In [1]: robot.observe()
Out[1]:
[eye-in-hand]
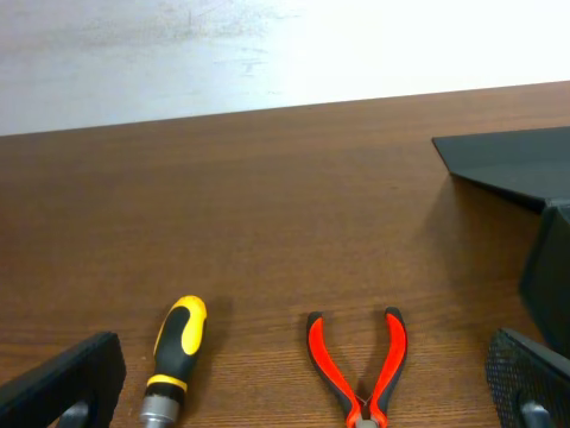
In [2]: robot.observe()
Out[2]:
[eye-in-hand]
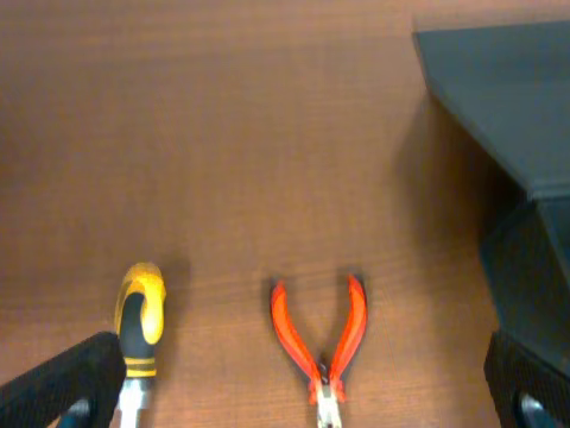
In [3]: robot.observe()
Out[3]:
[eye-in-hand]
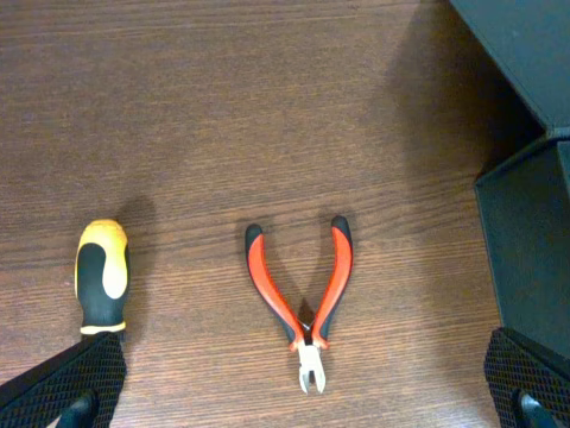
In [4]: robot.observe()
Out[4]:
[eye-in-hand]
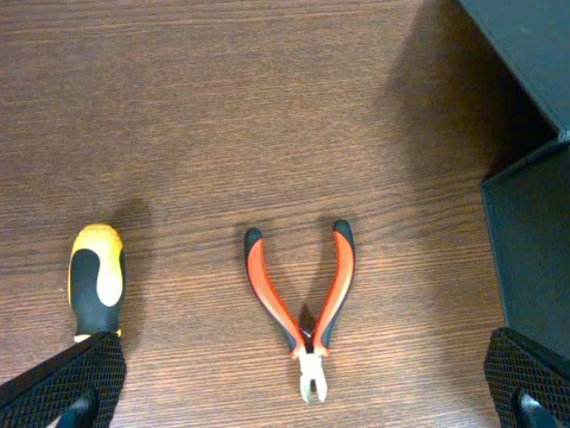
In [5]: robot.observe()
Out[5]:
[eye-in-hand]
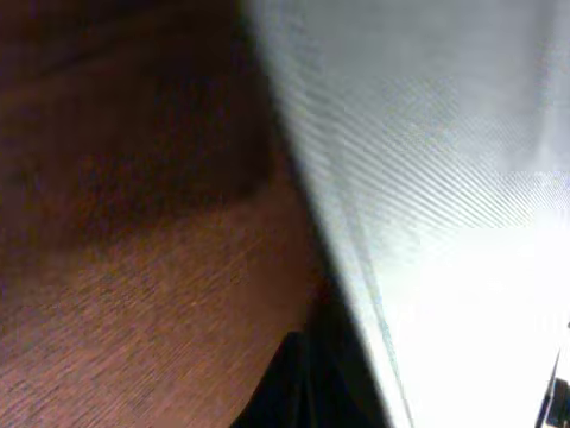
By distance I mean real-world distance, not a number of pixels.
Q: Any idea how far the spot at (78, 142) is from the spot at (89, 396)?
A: 63 millimeters
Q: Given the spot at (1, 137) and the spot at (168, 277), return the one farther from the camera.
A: the spot at (168, 277)
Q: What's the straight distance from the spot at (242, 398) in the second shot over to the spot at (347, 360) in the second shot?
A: 74 millimeters
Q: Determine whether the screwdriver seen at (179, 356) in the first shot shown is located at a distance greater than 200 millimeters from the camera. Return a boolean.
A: true
